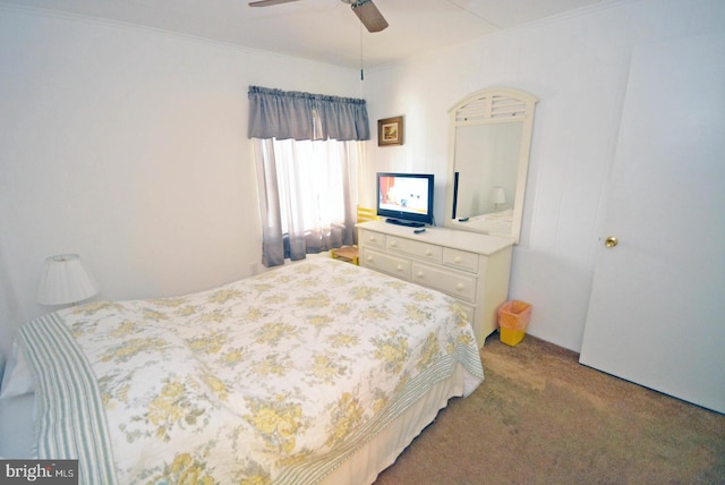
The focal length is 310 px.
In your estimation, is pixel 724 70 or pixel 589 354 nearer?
pixel 724 70

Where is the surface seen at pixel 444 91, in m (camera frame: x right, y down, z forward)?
(0.75, -1.37, 2.85)

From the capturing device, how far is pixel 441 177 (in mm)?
3051

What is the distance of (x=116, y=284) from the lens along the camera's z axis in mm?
2328

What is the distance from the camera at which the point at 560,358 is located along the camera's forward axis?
2.34 meters

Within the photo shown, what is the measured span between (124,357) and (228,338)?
42 cm

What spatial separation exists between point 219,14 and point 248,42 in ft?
1.85

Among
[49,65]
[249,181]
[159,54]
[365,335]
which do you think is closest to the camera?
[365,335]

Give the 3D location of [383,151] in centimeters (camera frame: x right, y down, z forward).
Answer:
(23, -101, 349)

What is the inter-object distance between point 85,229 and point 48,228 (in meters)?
0.18

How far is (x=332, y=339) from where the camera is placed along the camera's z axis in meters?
1.44

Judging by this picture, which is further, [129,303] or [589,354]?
[589,354]

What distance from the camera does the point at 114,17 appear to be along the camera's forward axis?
2.04m

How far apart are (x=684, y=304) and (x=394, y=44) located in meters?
2.71

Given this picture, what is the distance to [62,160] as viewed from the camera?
2.04 m

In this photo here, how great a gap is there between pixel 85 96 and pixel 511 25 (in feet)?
9.80

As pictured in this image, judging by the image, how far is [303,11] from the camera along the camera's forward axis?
6.56 feet

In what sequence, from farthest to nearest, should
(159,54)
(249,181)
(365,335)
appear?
1. (249,181)
2. (159,54)
3. (365,335)

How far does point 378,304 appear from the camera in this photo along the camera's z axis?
1.75m

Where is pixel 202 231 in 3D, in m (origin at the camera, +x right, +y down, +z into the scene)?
(-1.37, -0.09, 2.69)

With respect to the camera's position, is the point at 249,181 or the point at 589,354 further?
the point at 249,181

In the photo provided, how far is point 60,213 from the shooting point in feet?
6.80

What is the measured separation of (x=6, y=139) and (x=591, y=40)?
145 inches
